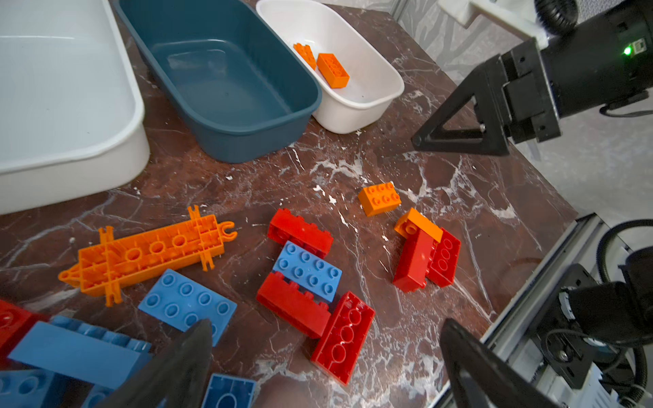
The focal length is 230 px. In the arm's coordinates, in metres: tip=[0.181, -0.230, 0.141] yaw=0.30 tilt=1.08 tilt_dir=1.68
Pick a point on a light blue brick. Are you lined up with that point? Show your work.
Light blue brick: pixel (230, 391)
Spot straight below the gripper: (273, 351)
Offset right in the picture ≈ -0.031 m
Offset up in the picture ≈ -0.024 m
Picture right, in the arm's axes = (cos(yaw), sin(yaw)) = (cos(0.30), sin(0.30)) = (0.955, 0.296)
Picture up, in the arm's axes = (-sin(yaw), cos(yaw)) = (-0.296, 0.955)
Move = offset right · picture right + offset up · picture up = -0.031 · (0.955, 0.296) + (-0.024) · (-0.296, 0.955) = (-0.023, -0.032) m
New position = tip + move = (0.181, -0.230) + (-0.023, -0.032) = (0.158, -0.262) m
Length of the move = √((-0.023)² + (-0.032)²) = 0.039 m
Lined up (within 0.02 m)? 0.039 ≥ 0.02, so no
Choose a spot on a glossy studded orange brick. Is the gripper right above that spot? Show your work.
Glossy studded orange brick: pixel (379, 199)
Spot straight below the gripper: (273, 351)
Offset right in the picture ≈ 0.116 m
Offset up in the picture ≈ 0.158 m
Picture right, in the arm's axes = (cos(yaw), sin(yaw)) = (cos(0.30), sin(0.30)) = (0.955, 0.296)
Picture up, in the arm's axes = (-sin(yaw), cos(yaw)) = (-0.296, 0.955)
Move = offset right · picture right + offset up · picture up = 0.116 · (0.955, 0.296) + 0.158 · (-0.296, 0.955) = (0.064, 0.185) m
New position = tip + move = (0.181, -0.230) + (0.064, 0.185) = (0.245, -0.045) m
Length of the move = √(0.064² + 0.185²) = 0.196 m
Lined up (within 0.02 m)? 0.196 ≥ 0.02, so no
